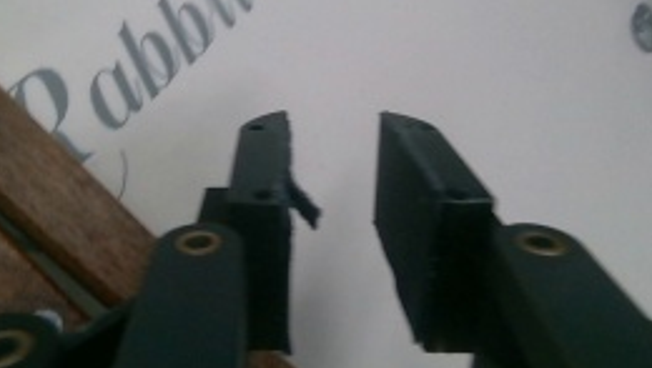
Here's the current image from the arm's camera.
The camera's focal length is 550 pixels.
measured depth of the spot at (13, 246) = 8.2 cm.
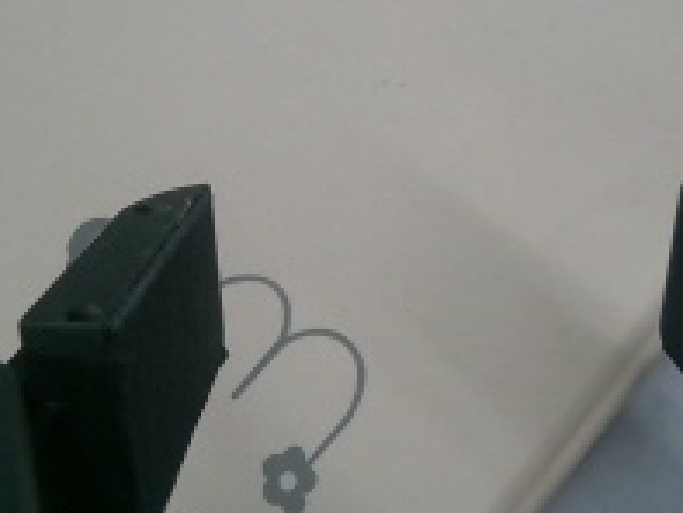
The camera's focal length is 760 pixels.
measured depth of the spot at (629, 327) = 13.2 cm.
